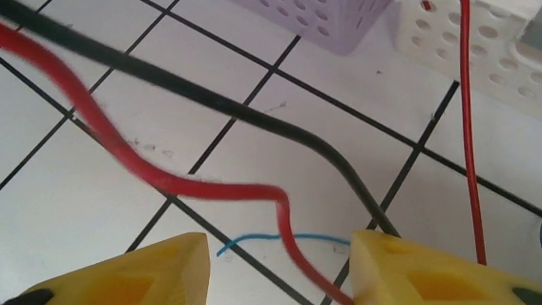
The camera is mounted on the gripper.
Measured from the fingertips, the white basket at x=537, y=84 is 15.6 cm away.
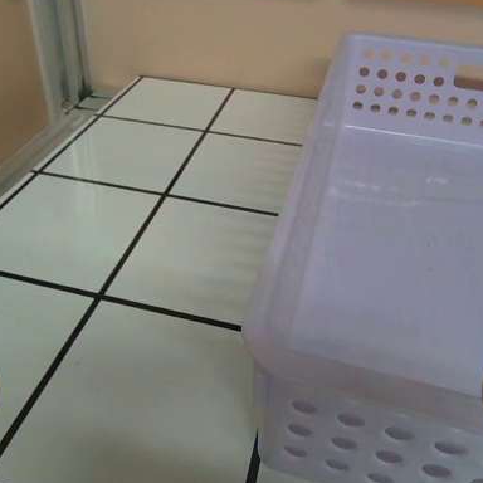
Measured from the fingertips, the white basket at x=458, y=223 is 27.5 cm away.
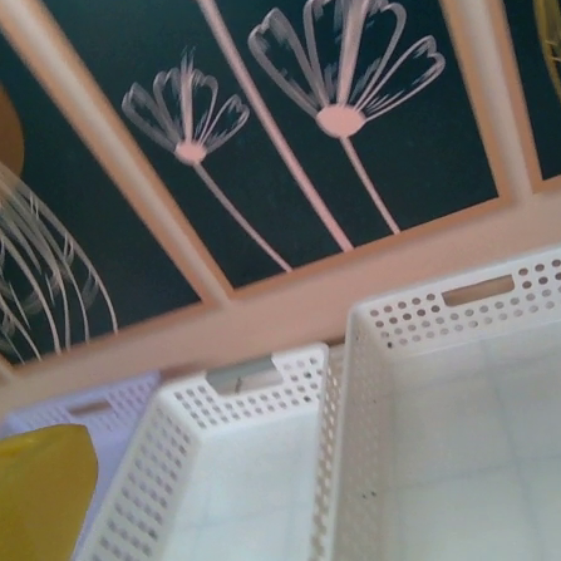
Measured from the fingertips, the white basket at x=461, y=404 is 39.2 cm away.
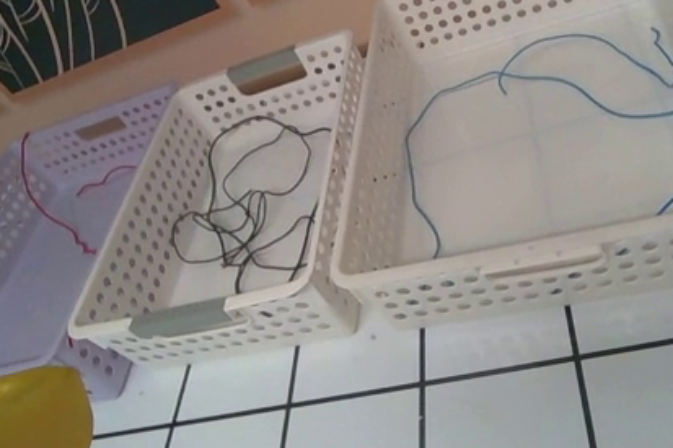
Measured from the fingertips, the white basket at x=543, y=189 is 40.8 cm away.
